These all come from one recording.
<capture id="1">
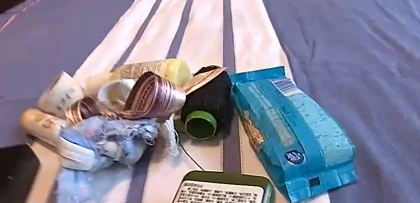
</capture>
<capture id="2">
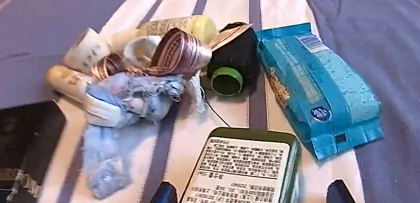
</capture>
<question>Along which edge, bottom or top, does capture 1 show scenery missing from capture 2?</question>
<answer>Top</answer>
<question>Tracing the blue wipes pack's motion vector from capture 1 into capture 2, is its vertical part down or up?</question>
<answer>Up</answer>
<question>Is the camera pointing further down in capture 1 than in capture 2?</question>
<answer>No</answer>
